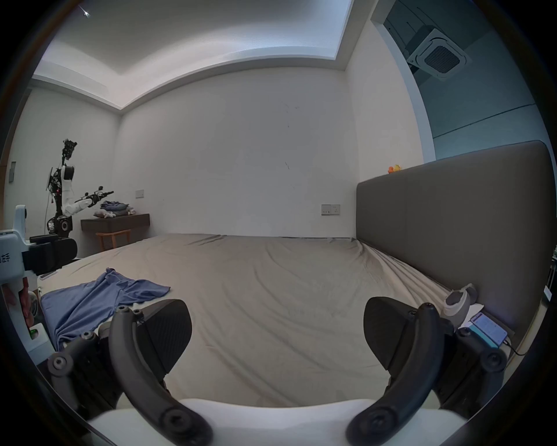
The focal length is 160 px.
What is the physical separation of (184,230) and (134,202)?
2.928 ft

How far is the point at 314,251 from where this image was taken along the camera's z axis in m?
1.033

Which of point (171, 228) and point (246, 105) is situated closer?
point (246, 105)

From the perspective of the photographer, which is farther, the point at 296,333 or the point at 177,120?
the point at 177,120

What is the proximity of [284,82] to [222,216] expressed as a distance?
1520mm

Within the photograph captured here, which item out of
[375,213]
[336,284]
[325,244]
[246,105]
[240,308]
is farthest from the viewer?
[246,105]

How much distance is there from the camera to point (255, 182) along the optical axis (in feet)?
4.742

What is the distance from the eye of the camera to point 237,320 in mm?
383

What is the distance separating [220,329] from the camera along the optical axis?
342 millimetres

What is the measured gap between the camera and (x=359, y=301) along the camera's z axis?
17.64 inches

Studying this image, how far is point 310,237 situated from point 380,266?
2.600ft

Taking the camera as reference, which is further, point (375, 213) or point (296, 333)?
point (375, 213)

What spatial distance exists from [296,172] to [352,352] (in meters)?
1.370

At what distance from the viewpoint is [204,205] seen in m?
1.496

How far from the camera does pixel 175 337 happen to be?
0.062 m

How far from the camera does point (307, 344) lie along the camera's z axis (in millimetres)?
300

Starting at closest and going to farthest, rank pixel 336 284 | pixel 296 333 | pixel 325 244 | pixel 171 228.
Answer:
1. pixel 296 333
2. pixel 336 284
3. pixel 325 244
4. pixel 171 228

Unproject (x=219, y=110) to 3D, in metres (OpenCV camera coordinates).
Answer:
(-0.611, -1.162, 1.370)

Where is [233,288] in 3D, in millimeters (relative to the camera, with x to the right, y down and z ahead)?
(-166, 238, 563)

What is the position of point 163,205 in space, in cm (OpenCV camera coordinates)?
(-126.8, -19.5, 152.3)

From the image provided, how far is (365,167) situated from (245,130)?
3.751ft

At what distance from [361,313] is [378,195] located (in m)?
0.855

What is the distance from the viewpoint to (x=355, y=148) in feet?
4.424
